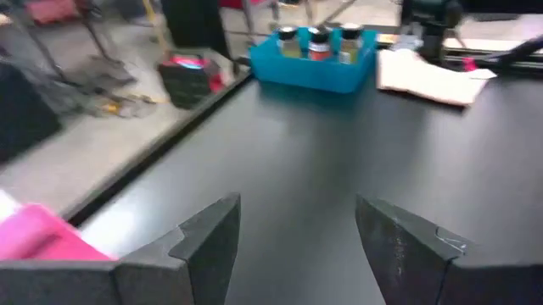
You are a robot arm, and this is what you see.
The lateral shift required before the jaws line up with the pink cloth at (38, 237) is 31.9 cm to the left.
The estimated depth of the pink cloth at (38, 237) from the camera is 35.6 cm.
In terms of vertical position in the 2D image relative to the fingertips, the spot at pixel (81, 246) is further down.
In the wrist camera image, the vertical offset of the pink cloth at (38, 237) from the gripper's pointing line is 16.8 cm down.
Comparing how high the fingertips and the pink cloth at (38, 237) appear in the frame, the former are higher.
